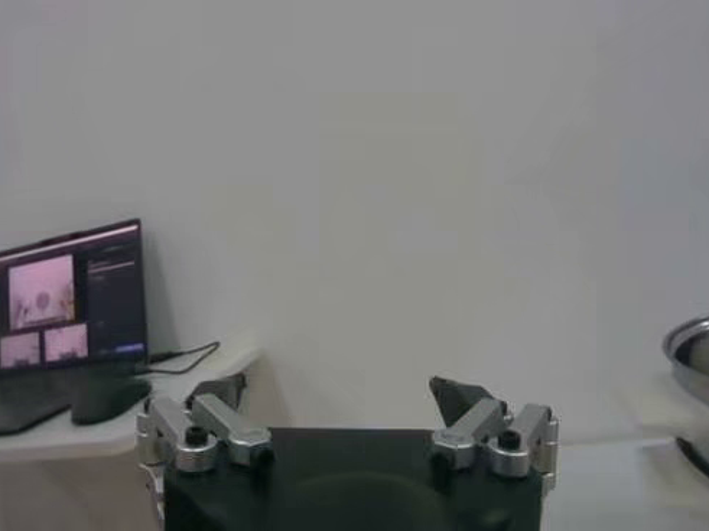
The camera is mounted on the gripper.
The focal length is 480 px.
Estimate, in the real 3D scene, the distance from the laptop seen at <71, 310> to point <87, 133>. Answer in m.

0.333 m

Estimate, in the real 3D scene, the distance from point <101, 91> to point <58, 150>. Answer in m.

0.146 m

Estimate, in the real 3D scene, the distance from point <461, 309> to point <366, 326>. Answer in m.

0.147 m

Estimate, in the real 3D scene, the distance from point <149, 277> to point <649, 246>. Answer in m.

0.789 m

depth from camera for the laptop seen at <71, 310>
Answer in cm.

83.1 cm

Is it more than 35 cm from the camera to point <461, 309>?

yep

